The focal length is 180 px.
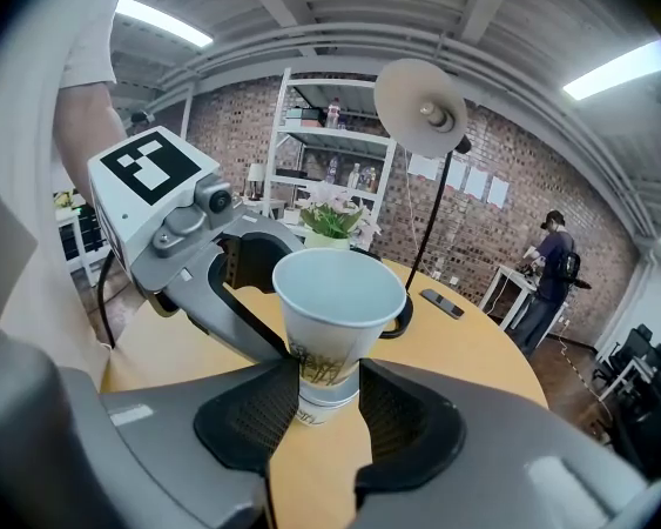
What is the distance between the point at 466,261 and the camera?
1.690 metres

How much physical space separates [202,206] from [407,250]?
2.014 meters

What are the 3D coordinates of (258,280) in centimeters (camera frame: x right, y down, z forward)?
(-7.5, 1.6, 17.7)

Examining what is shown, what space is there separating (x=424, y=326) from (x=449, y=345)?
74mm

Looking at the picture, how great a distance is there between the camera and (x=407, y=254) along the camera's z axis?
1.890 metres

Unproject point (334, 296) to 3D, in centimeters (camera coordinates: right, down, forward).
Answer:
(0.3, 2.4, 13.2)

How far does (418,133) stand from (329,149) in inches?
68.50

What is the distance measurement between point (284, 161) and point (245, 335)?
87.70 inches

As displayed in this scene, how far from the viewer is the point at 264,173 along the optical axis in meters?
1.684

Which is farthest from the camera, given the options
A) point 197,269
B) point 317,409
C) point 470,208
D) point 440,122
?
point 470,208

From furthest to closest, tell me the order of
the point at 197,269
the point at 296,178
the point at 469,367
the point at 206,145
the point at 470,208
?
the point at 206,145 > the point at 470,208 > the point at 296,178 > the point at 469,367 > the point at 197,269

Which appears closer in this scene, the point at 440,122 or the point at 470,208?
the point at 440,122

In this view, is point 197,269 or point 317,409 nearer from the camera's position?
point 197,269

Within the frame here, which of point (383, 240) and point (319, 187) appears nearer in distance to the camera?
point (319, 187)

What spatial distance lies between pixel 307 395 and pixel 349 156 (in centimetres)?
200.7

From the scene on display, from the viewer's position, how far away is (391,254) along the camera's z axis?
6.381ft

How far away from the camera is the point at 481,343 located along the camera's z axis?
1.161 feet

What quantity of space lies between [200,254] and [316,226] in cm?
32.2

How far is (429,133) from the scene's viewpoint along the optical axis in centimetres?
24.8

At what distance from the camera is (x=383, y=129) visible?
1514 millimetres

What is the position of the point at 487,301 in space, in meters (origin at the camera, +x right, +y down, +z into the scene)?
(1.926, 0.431, 1.710)

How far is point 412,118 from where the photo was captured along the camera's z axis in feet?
0.779

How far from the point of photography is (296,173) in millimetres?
1376
